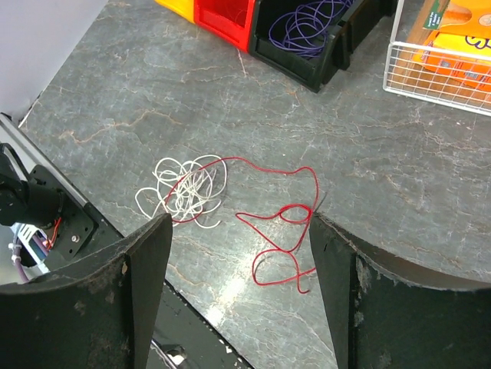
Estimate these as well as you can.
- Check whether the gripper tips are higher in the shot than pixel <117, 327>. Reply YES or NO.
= YES
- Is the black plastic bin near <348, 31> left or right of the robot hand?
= right
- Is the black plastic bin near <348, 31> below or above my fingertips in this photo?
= above
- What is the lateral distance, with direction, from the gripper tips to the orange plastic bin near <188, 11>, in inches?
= left: 3.1
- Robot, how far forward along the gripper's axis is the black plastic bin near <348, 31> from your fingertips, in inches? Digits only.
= 9.8
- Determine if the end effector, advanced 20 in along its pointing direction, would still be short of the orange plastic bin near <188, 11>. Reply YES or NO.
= NO
